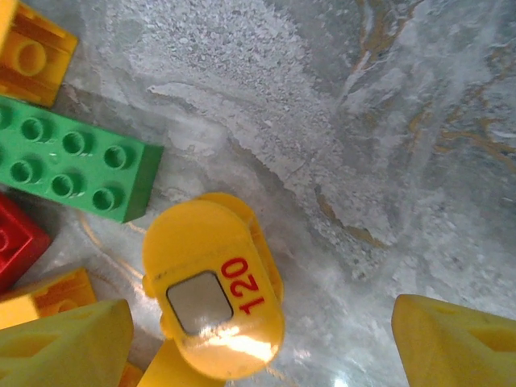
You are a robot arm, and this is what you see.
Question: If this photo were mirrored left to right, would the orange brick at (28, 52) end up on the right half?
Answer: yes

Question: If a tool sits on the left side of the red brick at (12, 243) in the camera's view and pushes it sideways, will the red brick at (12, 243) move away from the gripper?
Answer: no

